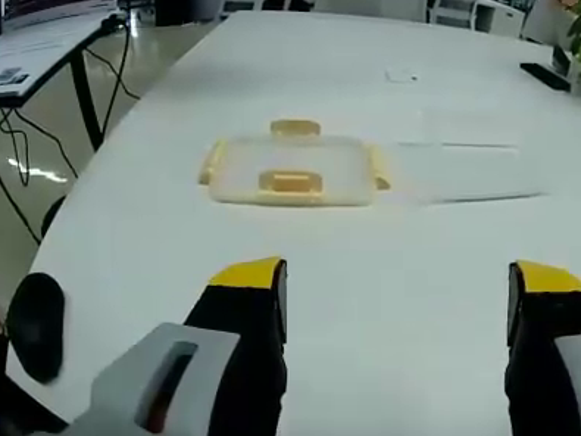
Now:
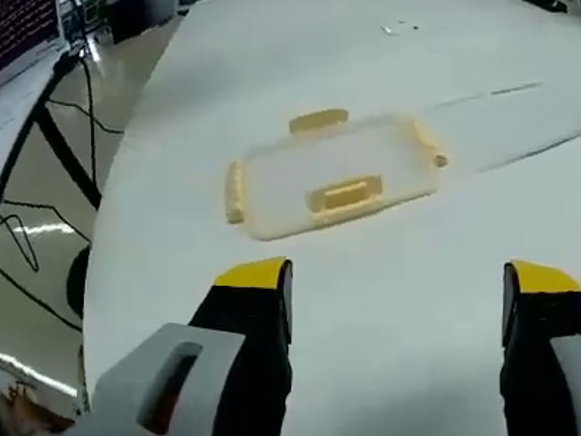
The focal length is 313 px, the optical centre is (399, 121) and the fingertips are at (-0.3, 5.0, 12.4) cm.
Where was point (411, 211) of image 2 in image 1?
[344, 215]
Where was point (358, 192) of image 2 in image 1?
[300, 183]
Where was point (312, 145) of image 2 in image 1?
[286, 147]
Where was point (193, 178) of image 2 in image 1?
[184, 146]
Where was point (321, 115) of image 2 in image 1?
[297, 123]
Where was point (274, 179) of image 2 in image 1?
[245, 162]
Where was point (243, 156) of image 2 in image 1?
[228, 140]
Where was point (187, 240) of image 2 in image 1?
[161, 187]
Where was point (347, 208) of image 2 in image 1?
[289, 194]
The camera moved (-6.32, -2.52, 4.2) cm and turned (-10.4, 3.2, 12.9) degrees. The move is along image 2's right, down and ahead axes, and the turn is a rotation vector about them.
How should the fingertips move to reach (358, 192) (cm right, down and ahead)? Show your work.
Match in image 1: (300, 183)
Lens distortion: small
With the camera's turn undone = (300, 183) rotated by (10.4, -3.2, -12.9) degrees = (293, 149)
Shift in x = 293 - 358 = -65 px
Pixels from centre = 293 - 399 = -106 px
Depth = (focal length · move right - pixels from centre · move ahead) / shift = (313 · (-6.32) - (-106) · 4.2) / (-65) = (-1978.16 - (-445.2)) / (-65) = -1532.96 / (-65) = 23.6 cm
Right of the camera ≈ -3.2 cm
Down from the camera ≈ 5.5 cm
From the fingertips = (right, down, depth) - fingertips = (-3.2, 5.5, 23.6) - (-0.3, 5.0, 12.4) = (-2.9, 0.5, 11.2) cm
Between the fingers? no
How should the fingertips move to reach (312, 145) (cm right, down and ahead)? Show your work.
Match in image 1: (286, 147)
Lens distortion: too large to triangulate
Depth by eye ≈ 30.5 cm
Right of the camera ≈ -8.7 cm
Down from the camera ≈ 2.4 cm
From the fingertips = (right, down, depth) - fingertips = (-8.7, 2.4, 30.5) - (-0.3, 5.0, 12.4) = (-8.4, -2.6, 18.1) cm
Between the fingers? no
